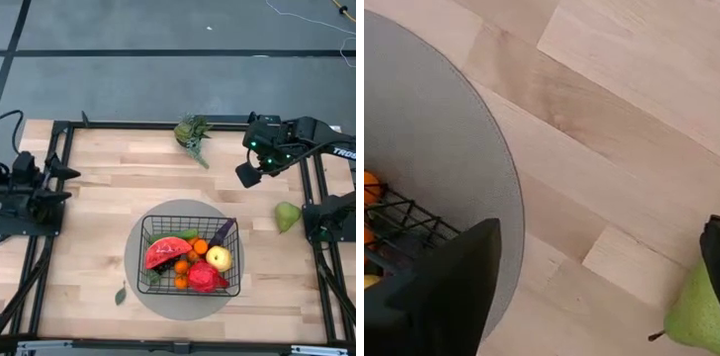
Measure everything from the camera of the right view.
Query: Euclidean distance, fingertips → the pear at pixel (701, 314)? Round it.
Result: I'd put it at 18 centimeters.
